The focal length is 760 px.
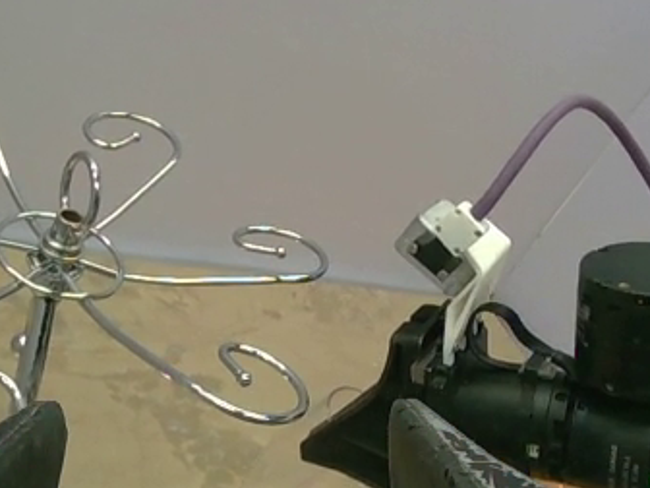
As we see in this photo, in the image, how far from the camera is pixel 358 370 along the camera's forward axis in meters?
0.889

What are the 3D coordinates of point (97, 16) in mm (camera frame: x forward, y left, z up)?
(703, 214, 213)

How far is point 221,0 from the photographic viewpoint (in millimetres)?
739

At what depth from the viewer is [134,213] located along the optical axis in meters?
0.863

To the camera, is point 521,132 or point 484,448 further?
point 521,132

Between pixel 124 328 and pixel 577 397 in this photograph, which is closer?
pixel 577 397

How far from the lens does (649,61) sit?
3.306 ft

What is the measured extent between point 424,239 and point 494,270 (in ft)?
0.135

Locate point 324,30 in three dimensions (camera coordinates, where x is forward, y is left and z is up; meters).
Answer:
(0.803, 0.003, 0.223)

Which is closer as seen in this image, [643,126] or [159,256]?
[159,256]

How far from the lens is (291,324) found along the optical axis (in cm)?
89.8

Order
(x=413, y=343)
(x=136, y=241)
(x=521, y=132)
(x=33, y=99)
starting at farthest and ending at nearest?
(x=521, y=132), (x=136, y=241), (x=33, y=99), (x=413, y=343)

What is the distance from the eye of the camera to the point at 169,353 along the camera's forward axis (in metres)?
0.763

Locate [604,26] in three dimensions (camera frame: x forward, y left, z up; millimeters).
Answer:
(943, -333, 260)

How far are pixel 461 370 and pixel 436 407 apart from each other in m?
0.023

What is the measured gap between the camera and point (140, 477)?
62.8 centimetres

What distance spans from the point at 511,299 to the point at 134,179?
25.05 inches

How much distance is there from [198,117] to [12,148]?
7.71 inches

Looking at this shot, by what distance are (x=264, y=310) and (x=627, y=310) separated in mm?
608

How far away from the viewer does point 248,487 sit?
67.4 cm

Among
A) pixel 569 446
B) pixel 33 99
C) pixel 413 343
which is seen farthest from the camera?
pixel 33 99

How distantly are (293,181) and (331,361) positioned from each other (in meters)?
0.222

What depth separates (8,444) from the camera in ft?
0.361
